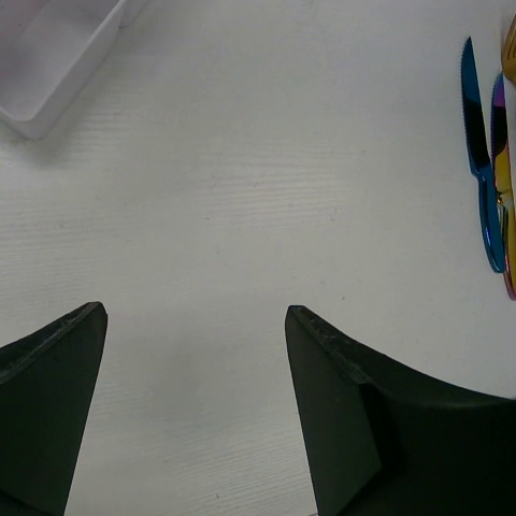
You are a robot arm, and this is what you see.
Q1. To find the gold fork located at 514,63 in a copy of this photo rotated 180 degrees, should you look on the right or left?
A1. left

Q2. Which side edge of the image, right or left, would the gold fork located at 514,63 reach first if pushed sideways along the shortest route out?
A2. right

